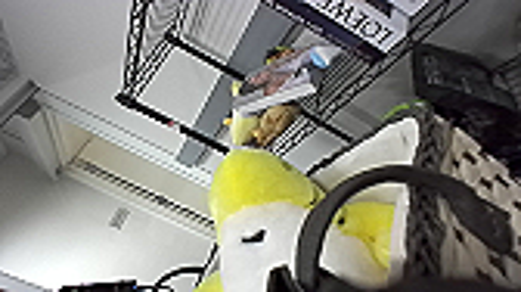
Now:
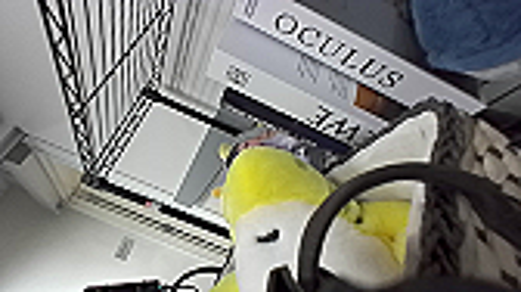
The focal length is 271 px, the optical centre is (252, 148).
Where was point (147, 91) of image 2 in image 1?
[169, 36]
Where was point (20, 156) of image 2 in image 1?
[29, 112]
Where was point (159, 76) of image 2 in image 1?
[181, 22]
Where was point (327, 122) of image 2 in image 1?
[330, 6]
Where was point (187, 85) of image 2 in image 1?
[205, 34]
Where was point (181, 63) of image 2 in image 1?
[200, 13]
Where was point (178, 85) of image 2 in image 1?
[196, 34]
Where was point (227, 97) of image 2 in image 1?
out of view
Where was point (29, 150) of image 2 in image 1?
[38, 107]
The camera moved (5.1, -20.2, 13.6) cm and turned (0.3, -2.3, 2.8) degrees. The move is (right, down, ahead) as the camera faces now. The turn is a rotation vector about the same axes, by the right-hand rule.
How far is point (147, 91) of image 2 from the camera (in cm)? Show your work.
In image 1: (169, 36)
Lens distortion: small
Corrected for the turn = (169, 36) rotated by (-0.3, 2.3, -2.8) degrees = (176, 43)
Parallax in y = 43 - 91 = -48 px
Pixels from centre = 43 - 148 = -105 px
Depth = (focal length * move down - pixels from centre * move ahead) / parallax = (271 * (-20.2) - (-105) * 13.6) / (-48) = (-5474.2 - (-1428)) / (-48) = -4046.2 / (-48) = 84.3 cm
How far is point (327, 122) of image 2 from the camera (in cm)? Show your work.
In image 1: (330, 6)
Lens distortion: small
Corrected for the turn = (330, 6) rotated by (-0.3, 2.3, -2.8) degrees = (335, 2)
Parallax in y = 2 - 122 = -120 px
Pixels from centre = 2 - 148 = -146 px
Depth = (focal length * move down - pixels from centre * move ahead) / parallax = (271 * (-20.2) - (-146) * 13.6) / (-120) = (-5474.2 - (-1985.6)) / (-120) = -3488.6 / (-120) = 29.1 cm
